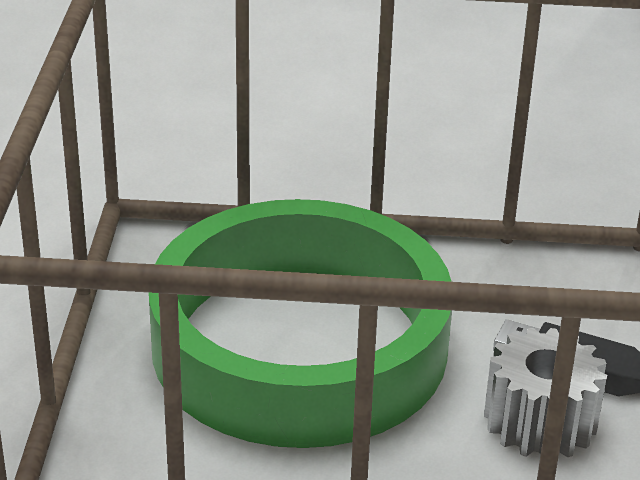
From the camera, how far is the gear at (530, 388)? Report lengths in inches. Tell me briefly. Its depth is about 16.5 inches.
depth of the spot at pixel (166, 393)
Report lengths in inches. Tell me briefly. I'd say 13.9 inches.
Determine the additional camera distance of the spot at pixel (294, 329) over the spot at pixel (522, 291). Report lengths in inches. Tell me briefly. The spot at pixel (294, 329) sits 5.6 inches further back.
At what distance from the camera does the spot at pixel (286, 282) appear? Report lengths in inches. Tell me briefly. Around 13.0 inches.
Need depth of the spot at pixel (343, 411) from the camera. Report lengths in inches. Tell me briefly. The camera is 16.6 inches from the spot at pixel (343, 411).
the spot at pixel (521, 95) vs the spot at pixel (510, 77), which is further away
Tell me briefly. I think the spot at pixel (510, 77).
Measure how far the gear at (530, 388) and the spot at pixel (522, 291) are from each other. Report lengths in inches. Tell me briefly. It's about 3.7 inches.
